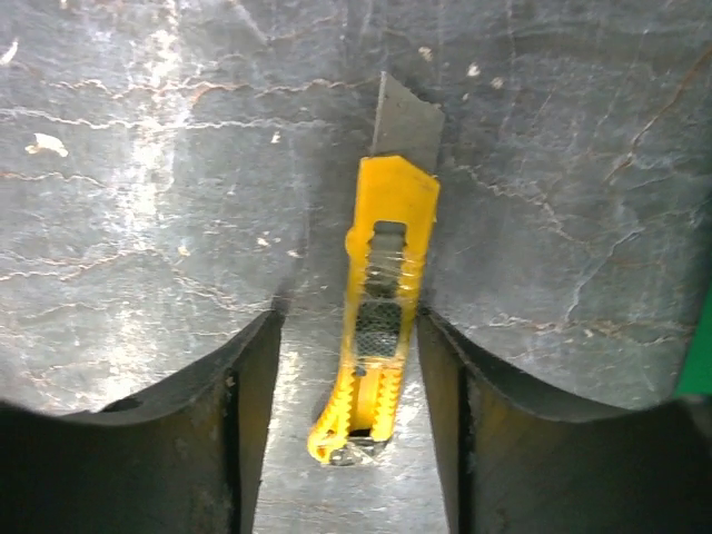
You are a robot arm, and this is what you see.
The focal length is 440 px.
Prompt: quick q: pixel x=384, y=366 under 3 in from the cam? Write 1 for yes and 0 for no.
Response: 0

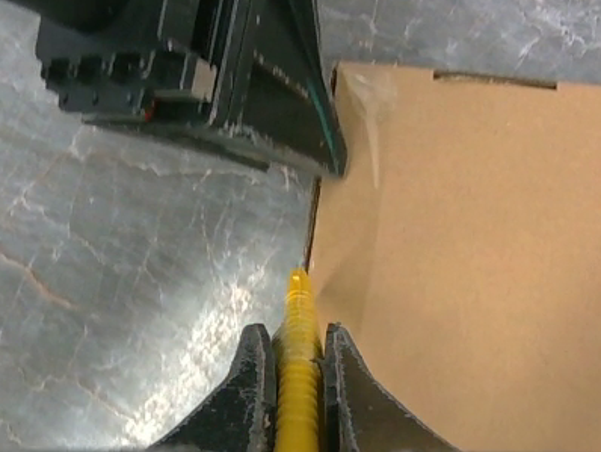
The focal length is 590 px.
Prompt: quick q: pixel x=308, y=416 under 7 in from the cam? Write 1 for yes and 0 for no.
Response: 1

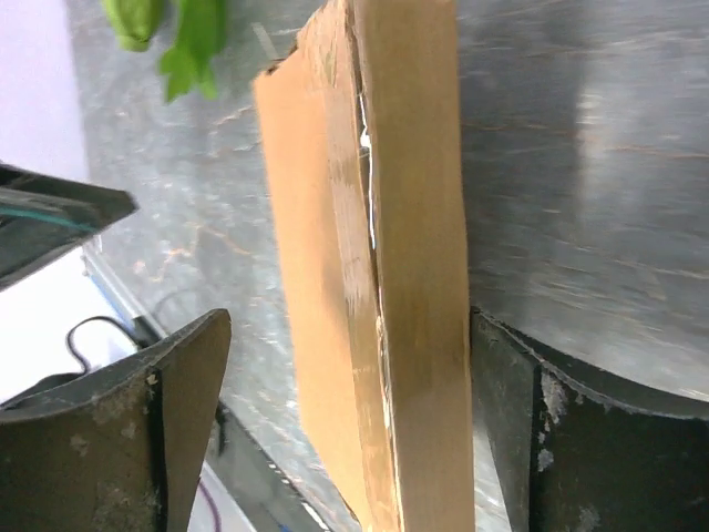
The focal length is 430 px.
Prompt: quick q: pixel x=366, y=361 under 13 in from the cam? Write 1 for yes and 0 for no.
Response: 1

